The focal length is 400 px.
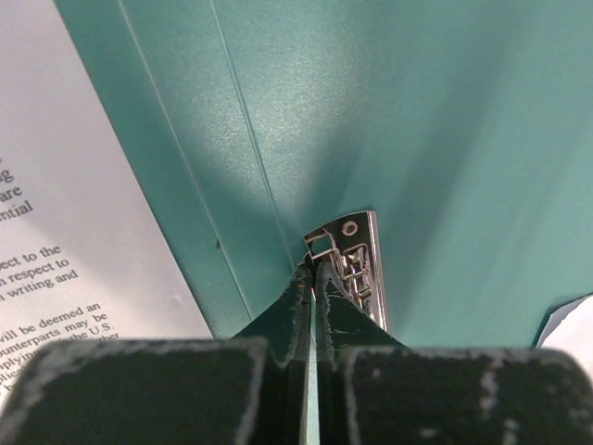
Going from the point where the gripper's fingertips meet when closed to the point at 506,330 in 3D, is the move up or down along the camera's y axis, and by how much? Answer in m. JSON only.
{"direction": "down", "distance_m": 0.044}

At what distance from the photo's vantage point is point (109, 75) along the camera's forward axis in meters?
0.091

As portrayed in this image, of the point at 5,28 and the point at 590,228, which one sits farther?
the point at 590,228

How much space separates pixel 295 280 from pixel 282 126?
0.046 metres

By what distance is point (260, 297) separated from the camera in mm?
139

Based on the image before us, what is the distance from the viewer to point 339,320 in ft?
0.298

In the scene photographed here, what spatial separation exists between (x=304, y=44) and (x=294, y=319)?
0.070 m

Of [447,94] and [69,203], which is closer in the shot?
[69,203]

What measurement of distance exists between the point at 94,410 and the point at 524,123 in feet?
0.549

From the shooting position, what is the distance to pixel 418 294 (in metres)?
0.174

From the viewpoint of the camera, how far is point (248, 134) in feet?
0.362

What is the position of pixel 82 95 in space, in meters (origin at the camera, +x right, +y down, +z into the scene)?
(-0.047, -0.028, 0.091)

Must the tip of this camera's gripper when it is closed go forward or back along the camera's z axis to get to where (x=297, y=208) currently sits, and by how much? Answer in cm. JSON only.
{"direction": "back", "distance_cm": 2.1}

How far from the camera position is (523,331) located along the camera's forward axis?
237 millimetres

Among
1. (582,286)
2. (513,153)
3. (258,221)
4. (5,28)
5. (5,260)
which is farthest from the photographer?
(582,286)

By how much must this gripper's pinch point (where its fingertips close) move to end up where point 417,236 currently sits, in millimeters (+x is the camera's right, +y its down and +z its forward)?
(42, -14, 7)

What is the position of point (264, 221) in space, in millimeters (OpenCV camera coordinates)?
(-10, 0, 125)

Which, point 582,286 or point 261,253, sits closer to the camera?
point 261,253

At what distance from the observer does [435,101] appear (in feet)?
0.423

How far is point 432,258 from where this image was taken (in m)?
0.166

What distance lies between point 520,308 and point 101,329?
21.2cm

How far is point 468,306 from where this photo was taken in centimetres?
19.6

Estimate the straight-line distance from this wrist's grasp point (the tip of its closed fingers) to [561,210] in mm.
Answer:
135

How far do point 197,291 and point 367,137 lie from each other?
0.073 meters

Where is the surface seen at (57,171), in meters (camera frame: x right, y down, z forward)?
(-0.056, -0.012, 0.096)

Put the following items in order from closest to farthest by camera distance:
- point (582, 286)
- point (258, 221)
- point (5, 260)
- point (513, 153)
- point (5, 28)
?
point (5, 28)
point (5, 260)
point (258, 221)
point (513, 153)
point (582, 286)
